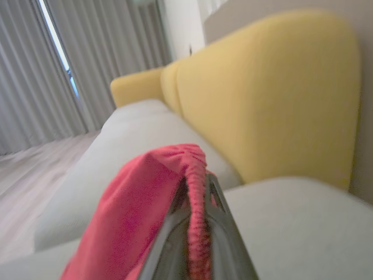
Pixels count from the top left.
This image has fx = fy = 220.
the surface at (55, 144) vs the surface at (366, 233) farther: surface at (55, 144)
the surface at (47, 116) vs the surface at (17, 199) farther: surface at (47, 116)
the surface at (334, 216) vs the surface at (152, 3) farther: surface at (152, 3)
